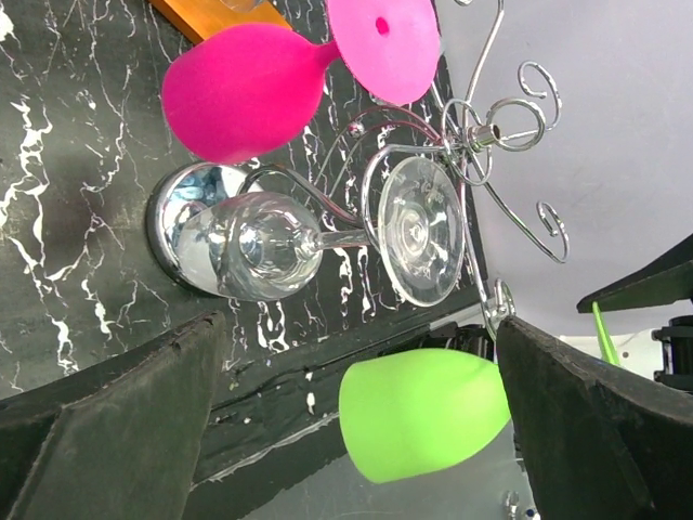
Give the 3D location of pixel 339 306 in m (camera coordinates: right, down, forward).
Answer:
(-0.009, 0.062, 0.635)

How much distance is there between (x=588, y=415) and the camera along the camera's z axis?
0.086 m

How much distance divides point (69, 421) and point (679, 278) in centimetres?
30.4

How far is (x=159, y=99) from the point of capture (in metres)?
0.496

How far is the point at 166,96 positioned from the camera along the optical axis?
30.4 cm

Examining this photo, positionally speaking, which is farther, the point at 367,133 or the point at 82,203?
the point at 367,133

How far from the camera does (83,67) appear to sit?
449 mm

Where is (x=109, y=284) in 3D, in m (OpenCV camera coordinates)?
(-0.219, 0.023, 0.441)

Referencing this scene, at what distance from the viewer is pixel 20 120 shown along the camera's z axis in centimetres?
40.9

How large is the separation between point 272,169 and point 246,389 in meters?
0.255

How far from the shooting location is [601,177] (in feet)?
2.483

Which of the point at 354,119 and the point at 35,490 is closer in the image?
the point at 35,490

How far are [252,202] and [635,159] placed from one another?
0.684 m

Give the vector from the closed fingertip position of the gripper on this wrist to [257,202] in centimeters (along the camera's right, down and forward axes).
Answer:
(-5.7, -5.3, 13.1)

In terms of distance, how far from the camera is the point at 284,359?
0.565m

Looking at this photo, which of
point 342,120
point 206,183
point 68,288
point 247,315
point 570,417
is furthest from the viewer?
point 342,120

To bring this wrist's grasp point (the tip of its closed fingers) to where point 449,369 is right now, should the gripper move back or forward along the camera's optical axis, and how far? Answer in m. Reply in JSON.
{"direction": "forward", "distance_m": 0.140}

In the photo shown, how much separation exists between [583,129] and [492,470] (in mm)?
620

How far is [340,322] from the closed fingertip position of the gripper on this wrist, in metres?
0.486

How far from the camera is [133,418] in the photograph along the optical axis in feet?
0.304

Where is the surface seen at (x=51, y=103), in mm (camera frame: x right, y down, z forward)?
(-263, -140, 427)

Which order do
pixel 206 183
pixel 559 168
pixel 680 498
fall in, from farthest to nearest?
pixel 559 168 → pixel 206 183 → pixel 680 498

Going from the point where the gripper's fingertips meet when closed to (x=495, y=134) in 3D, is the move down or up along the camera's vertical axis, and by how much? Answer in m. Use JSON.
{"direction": "up", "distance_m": 0.095}

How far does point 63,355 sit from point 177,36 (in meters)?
0.351

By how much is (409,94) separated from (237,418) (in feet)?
1.347

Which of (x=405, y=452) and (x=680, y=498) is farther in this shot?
(x=405, y=452)

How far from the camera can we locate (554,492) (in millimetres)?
101
